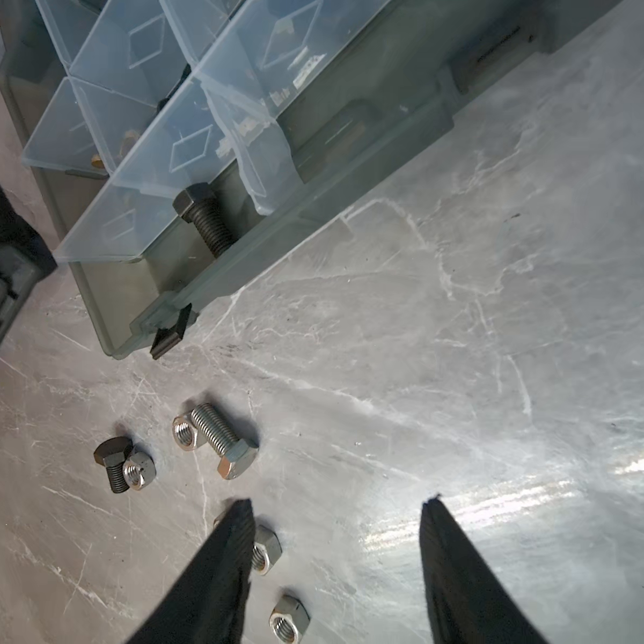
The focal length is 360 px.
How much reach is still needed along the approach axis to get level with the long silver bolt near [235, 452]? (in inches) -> 4.1 in
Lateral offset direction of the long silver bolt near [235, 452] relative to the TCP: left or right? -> Left
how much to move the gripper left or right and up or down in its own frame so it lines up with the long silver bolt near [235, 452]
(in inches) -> Left by 2.6 in, down by 3.4 in
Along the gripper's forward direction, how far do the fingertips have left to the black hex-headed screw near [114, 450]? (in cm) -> 15.4 cm
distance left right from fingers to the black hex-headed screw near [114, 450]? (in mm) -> Left by 185 mm
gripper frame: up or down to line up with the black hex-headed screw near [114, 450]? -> Down
